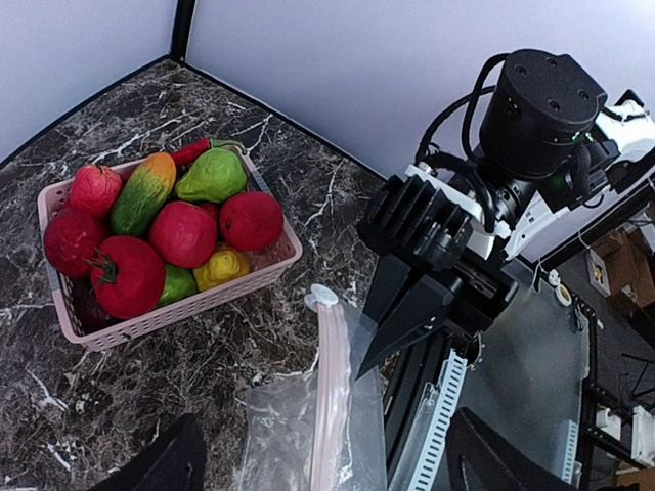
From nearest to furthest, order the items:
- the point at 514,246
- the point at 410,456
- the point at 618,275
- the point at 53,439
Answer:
the point at 53,439
the point at 410,456
the point at 514,246
the point at 618,275

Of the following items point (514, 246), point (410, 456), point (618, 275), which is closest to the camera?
point (410, 456)

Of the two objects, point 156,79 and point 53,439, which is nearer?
point 53,439

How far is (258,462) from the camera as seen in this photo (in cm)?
35.8

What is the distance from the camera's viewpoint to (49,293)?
14.18 inches

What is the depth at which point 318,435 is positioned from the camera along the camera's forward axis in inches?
5.15

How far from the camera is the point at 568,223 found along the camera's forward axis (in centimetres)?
62.6

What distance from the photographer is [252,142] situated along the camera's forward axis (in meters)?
0.617

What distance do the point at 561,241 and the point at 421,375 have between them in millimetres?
475

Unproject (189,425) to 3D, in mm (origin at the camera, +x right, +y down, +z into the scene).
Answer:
(-34, 47, 81)

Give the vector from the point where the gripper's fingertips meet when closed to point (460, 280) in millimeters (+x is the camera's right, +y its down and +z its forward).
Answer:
(74, -36, 87)

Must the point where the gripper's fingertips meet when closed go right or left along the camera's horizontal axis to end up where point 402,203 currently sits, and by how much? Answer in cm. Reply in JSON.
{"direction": "right", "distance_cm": 2.7}

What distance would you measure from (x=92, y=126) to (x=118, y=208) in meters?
0.300

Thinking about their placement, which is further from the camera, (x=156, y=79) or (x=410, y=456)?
(x=156, y=79)

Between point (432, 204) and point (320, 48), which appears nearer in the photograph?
point (432, 204)

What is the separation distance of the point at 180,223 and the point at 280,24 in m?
0.489

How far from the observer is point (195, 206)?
1.287 ft

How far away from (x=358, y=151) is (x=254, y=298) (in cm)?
42.2

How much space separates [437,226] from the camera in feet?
0.379

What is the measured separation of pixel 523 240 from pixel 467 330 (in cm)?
31.7

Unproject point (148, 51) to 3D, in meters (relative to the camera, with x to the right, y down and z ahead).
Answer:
(-0.378, -0.435, 0.636)

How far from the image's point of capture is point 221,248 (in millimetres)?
417

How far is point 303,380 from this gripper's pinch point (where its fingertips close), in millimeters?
360

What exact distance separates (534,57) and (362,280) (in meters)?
0.430

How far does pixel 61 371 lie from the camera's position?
32.3cm

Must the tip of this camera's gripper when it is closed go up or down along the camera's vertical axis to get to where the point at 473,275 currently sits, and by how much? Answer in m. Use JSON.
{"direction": "up", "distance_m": 0.038}

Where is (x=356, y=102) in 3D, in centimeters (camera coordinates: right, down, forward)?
(7.6, -28.7, 65.8)
